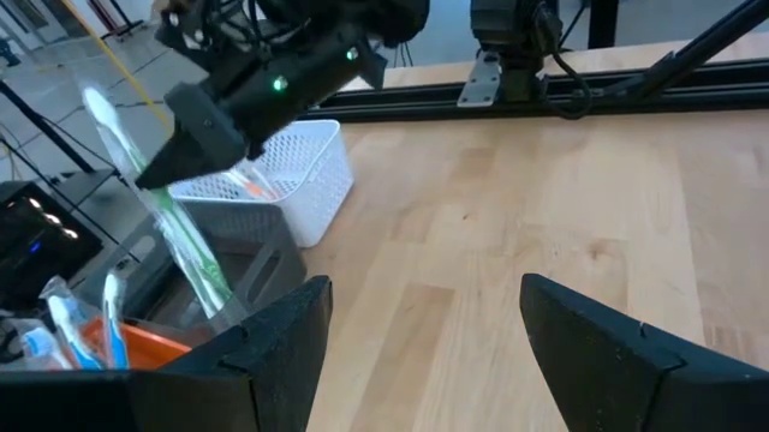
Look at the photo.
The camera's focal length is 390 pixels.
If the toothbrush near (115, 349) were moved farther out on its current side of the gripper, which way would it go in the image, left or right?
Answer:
left
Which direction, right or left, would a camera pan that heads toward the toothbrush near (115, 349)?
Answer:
left
